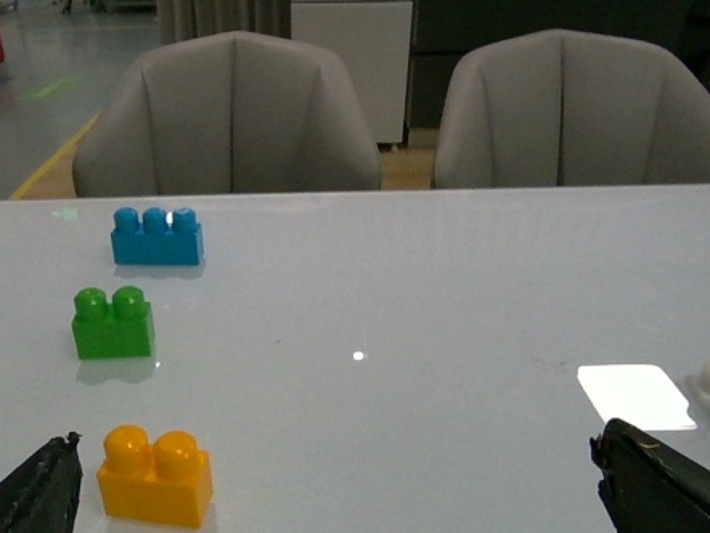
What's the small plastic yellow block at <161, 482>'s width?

Close to 2.7 in.

